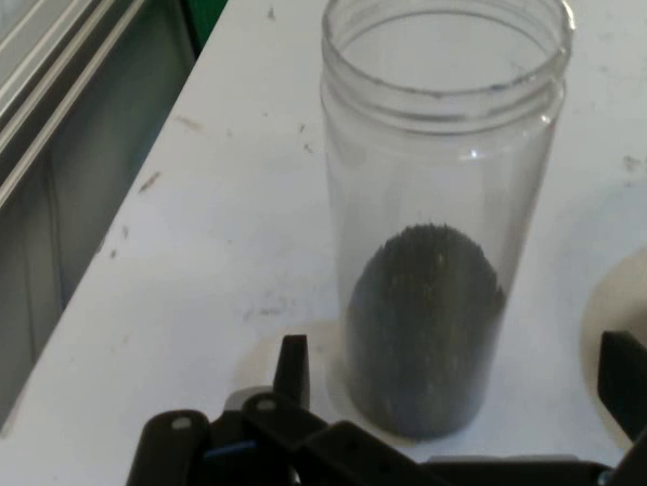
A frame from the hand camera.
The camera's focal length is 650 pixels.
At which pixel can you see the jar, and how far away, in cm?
(437,219), 18.8 cm
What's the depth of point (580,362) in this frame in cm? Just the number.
29.8
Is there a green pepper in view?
no
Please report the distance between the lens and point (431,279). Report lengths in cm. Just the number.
20.6
